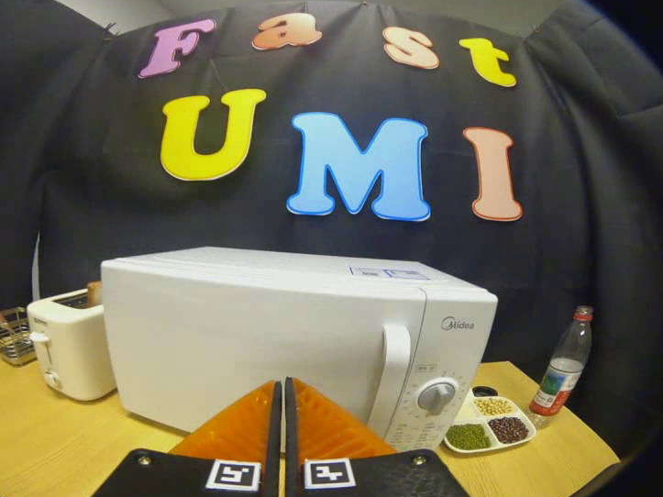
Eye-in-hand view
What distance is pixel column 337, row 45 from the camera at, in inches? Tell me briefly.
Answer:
Depth: 28.8 inches.
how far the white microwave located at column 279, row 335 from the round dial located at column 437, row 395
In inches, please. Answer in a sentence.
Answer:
The distance is about 6.2 inches.
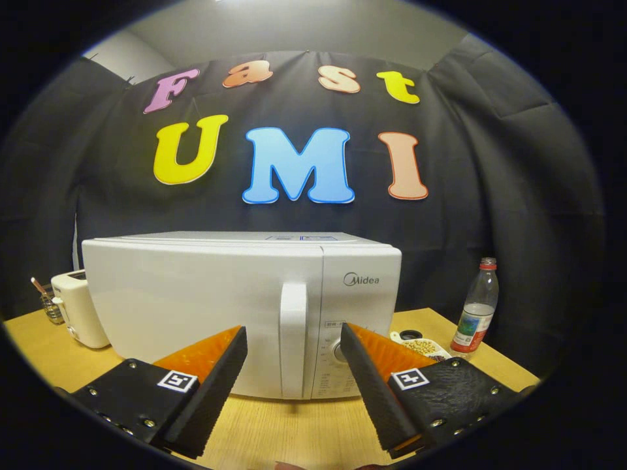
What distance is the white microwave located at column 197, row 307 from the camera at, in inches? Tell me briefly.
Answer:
Depth: 6.5 inches.
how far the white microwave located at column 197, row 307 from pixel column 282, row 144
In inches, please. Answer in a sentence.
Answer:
The distance is about 24.7 inches.
